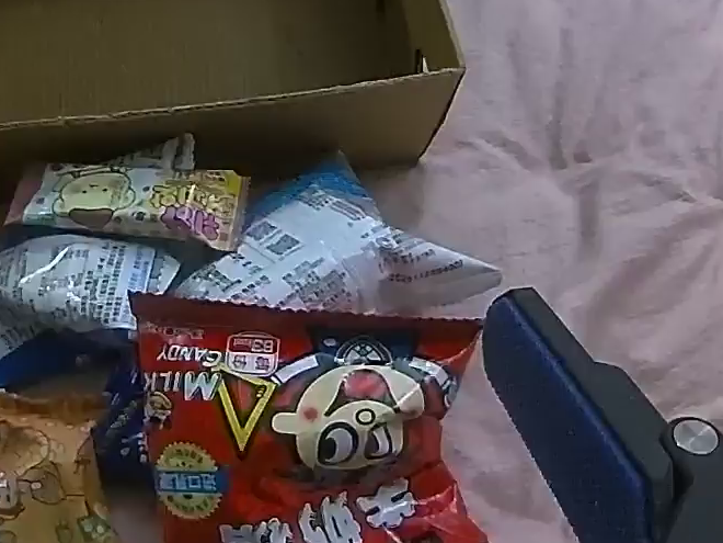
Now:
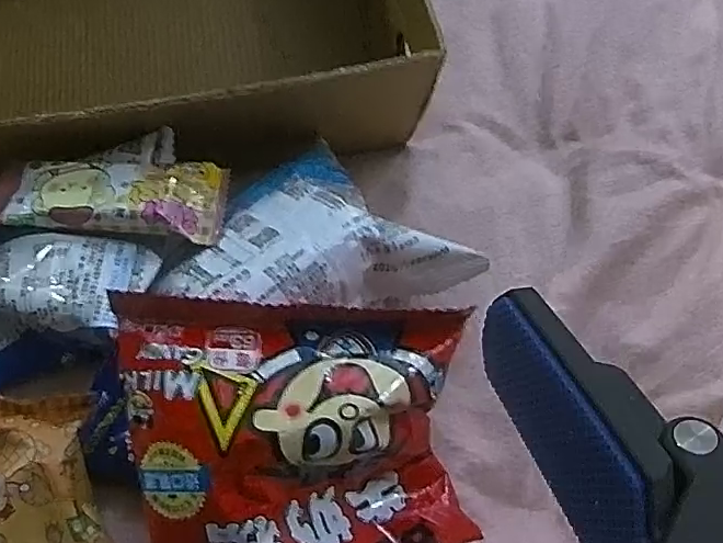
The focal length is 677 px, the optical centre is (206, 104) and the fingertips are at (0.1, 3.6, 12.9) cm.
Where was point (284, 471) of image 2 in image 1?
[300, 473]
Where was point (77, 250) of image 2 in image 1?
[96, 252]
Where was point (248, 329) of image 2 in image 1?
[267, 334]
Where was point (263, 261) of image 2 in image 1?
[282, 268]
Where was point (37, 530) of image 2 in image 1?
[48, 528]
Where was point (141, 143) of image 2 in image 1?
[162, 148]
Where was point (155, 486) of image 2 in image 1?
[170, 486]
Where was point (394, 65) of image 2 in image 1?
[413, 81]
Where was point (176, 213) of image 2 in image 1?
[196, 218]
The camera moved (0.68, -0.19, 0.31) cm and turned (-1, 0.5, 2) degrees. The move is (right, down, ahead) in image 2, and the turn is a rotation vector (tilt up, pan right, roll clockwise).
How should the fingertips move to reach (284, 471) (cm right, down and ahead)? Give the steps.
Match in image 1: (300, 473)
Lens distortion: too large to triangulate
Estimated depth ~ 16.4 cm
Right of the camera ~ 2.1 cm
Down from the camera ~ 10.0 cm
From the fingertips = (right, down, depth) - fingertips = (2.1, 10.0, 16.4) - (0.1, 3.6, 12.9) = (2.0, 6.4, 3.5) cm
Between the fingers? no
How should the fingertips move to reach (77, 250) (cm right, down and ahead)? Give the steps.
Match in image 1: (96, 252)
Lens distortion: too large to triangulate
Estimated depth ~ 23.9 cm
Right of the camera ~ -4.7 cm
Down from the camera ~ 5.3 cm
From the fingertips = (right, down, depth) - fingertips = (-4.7, 5.3, 23.9) - (0.1, 3.6, 12.9) = (-4.8, 1.7, 11.0) cm
Between the fingers? no
